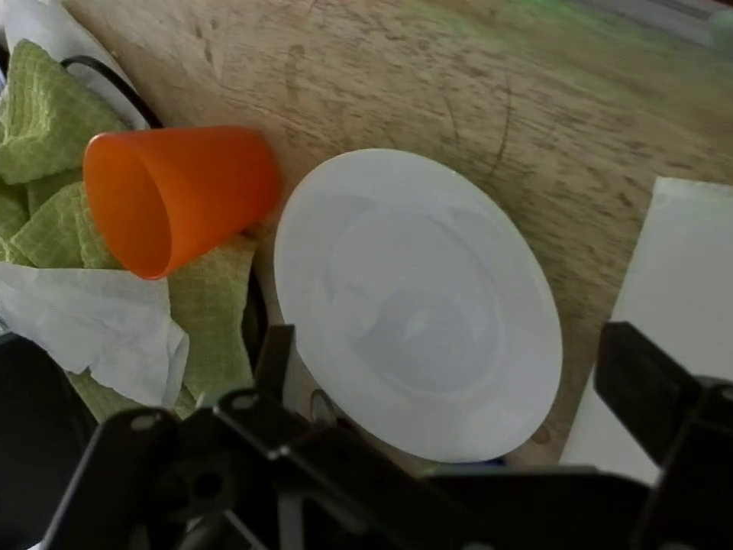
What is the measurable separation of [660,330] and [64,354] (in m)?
0.37

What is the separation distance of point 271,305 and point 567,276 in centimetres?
20.0

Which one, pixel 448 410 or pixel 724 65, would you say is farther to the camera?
pixel 448 410

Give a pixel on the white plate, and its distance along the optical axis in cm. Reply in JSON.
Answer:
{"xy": [414, 305], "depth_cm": 28.9}

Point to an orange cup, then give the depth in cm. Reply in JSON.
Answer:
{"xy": [185, 194], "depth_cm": 26.2}

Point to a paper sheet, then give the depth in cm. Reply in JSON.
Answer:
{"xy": [728, 290], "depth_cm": 20.4}

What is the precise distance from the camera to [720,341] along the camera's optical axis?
212 millimetres

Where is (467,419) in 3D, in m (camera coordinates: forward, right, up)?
(0.288, 0.051, -0.074)

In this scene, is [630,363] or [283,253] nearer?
[630,363]

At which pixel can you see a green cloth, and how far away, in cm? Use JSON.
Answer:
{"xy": [37, 130], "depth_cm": 38.0}

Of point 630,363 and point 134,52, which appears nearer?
point 630,363

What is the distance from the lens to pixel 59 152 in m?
0.37

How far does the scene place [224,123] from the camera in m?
0.33

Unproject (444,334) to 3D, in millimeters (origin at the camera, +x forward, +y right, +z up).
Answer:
(283, 39, -30)

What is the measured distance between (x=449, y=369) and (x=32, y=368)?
344 mm

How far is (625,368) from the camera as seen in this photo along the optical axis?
0.485 feet

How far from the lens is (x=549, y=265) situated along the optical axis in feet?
0.80

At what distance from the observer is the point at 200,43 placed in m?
0.32

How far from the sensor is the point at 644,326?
22.6 cm

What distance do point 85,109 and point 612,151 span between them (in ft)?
1.10

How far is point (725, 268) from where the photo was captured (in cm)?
20.2
